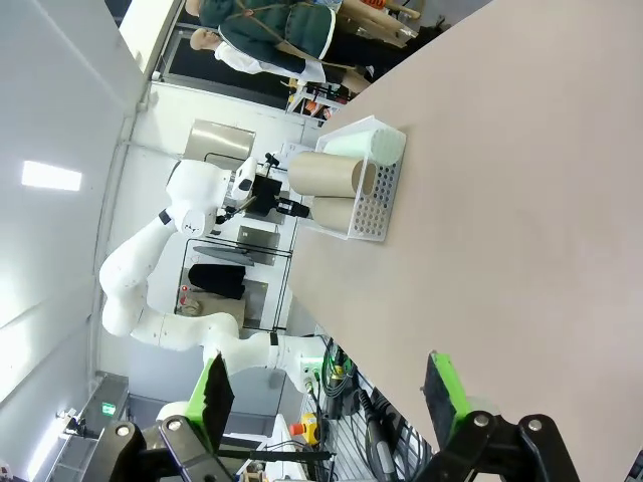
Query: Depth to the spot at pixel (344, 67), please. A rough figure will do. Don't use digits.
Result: eight feet
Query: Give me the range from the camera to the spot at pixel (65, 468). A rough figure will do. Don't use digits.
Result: seven feet
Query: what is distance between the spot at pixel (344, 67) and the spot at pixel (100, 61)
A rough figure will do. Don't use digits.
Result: six feet
